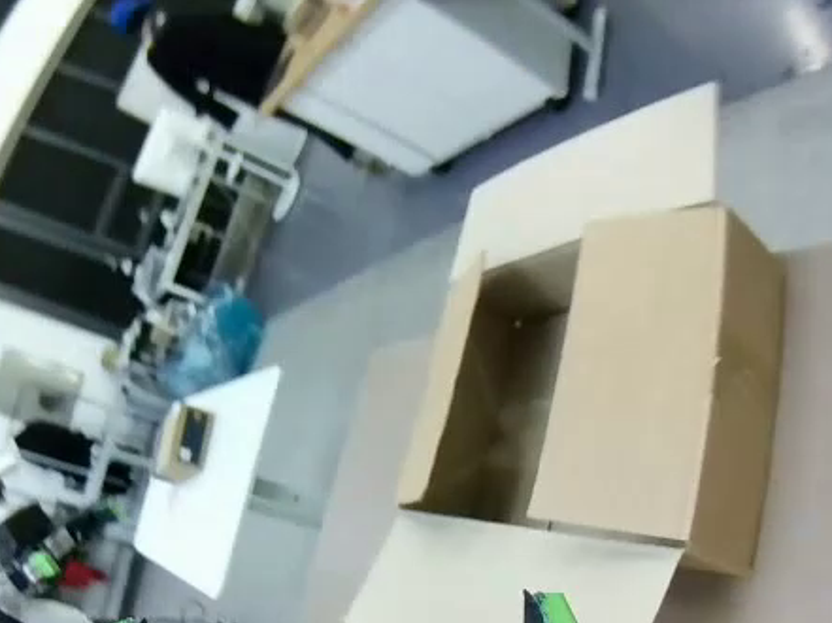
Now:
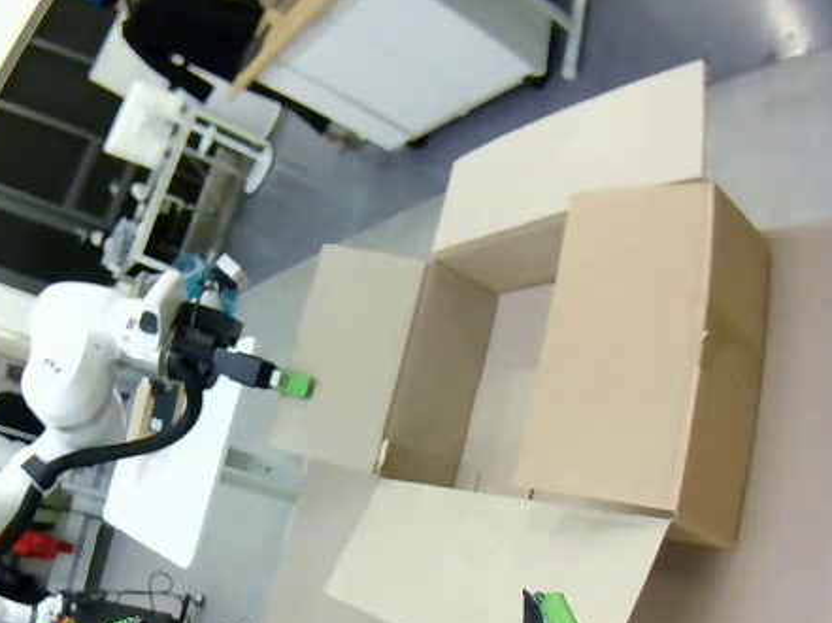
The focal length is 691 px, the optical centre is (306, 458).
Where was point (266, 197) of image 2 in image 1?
[294, 224]
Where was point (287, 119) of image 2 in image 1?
[313, 146]
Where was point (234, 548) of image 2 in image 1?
[266, 575]
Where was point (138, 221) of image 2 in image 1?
[167, 249]
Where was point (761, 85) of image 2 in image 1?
[778, 102]
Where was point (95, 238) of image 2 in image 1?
[125, 267]
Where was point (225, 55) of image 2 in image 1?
[249, 81]
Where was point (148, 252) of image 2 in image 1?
[177, 280]
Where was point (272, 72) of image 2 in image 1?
[297, 98]
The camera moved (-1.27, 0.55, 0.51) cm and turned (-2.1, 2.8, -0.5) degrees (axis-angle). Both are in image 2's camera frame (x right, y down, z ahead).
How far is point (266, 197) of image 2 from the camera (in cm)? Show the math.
Match in image 1: (294, 224)
Lens distortion: too large to triangulate
Depth ≈ 440.9 cm
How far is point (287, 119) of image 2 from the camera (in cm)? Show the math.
Match in image 1: (313, 146)
Lens distortion: too large to triangulate
Depth ≈ 459.9 cm
